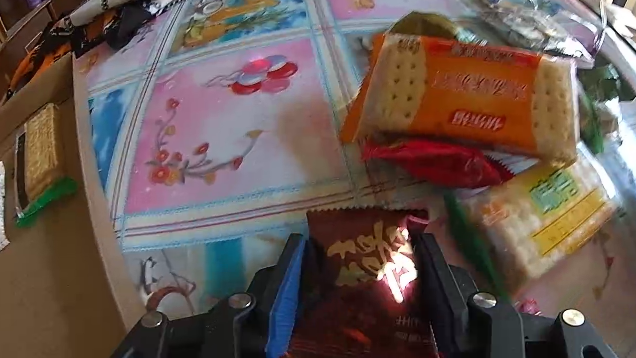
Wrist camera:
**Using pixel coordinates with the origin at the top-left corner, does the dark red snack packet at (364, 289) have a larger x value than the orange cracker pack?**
no

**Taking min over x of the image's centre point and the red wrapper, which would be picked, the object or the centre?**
the centre

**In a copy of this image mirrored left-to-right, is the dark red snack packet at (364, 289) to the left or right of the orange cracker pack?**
right

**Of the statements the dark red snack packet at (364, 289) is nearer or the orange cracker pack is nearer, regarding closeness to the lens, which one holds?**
the dark red snack packet is nearer

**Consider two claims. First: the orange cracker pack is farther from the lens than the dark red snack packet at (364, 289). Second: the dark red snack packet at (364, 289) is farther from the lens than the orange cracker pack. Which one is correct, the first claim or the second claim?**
the first claim

